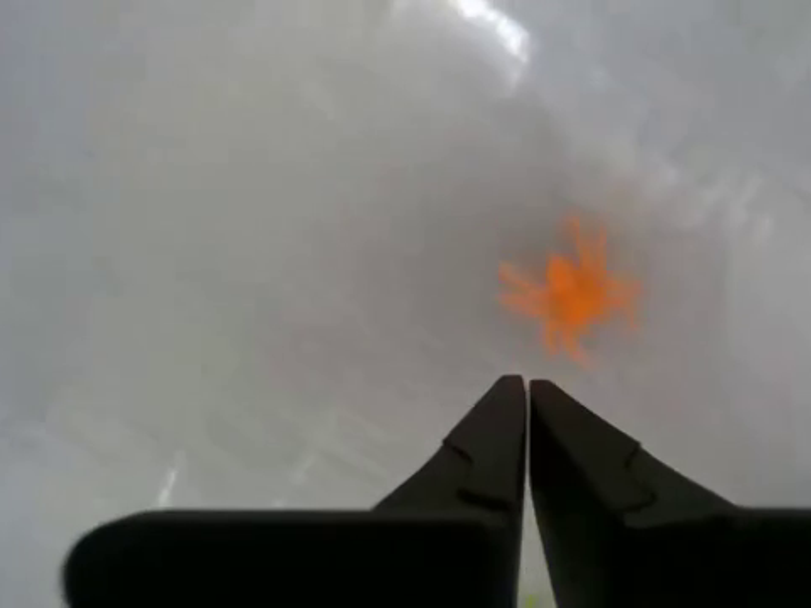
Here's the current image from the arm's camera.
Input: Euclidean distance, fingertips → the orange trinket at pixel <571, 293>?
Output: 2.7 centimetres.
